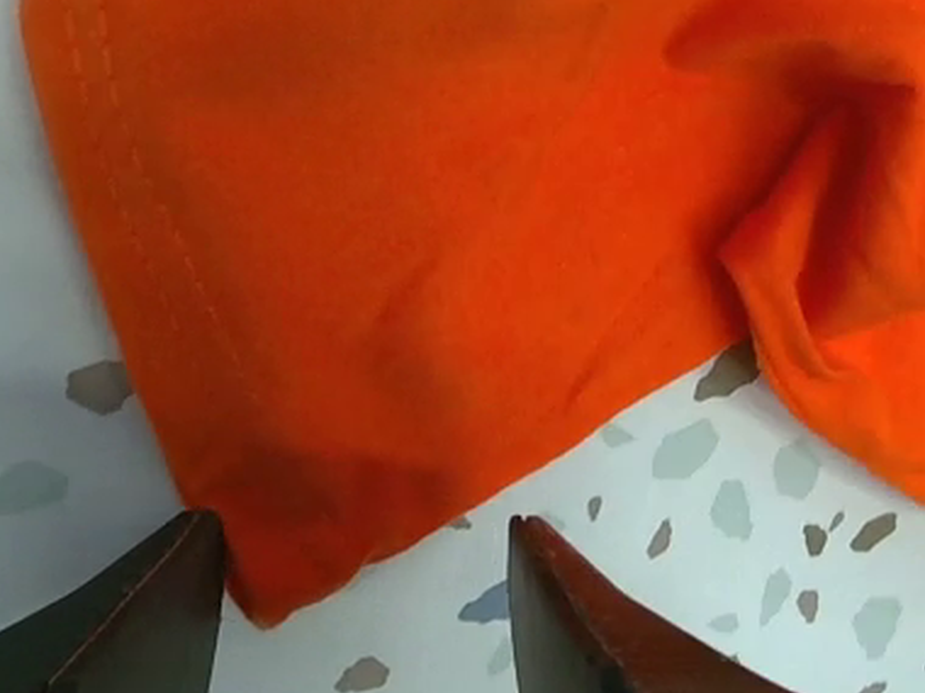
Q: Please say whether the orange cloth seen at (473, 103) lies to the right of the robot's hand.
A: yes
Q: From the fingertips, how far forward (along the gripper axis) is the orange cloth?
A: 0.048 m
